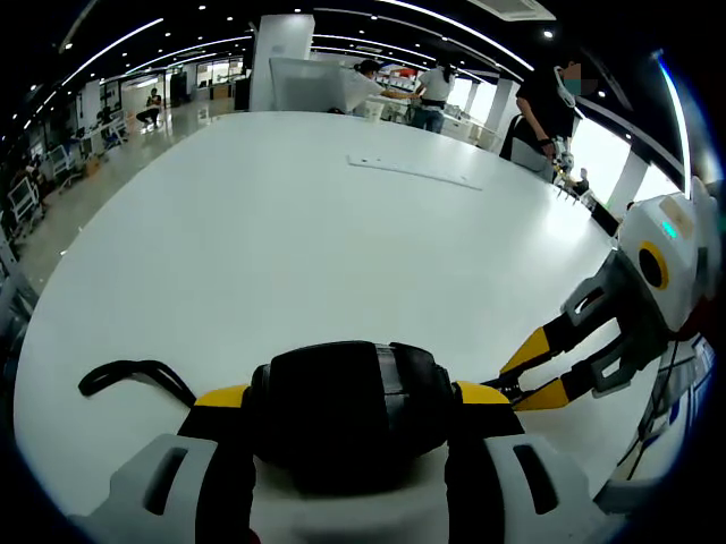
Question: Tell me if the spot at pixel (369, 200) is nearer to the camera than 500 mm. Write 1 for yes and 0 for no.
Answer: 1

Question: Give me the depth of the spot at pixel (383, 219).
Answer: 302 mm.

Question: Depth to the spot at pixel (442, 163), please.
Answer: 564 mm.

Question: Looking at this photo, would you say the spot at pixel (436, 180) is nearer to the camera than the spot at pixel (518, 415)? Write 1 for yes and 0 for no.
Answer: 0

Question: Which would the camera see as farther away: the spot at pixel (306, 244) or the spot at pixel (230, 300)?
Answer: The spot at pixel (306, 244).

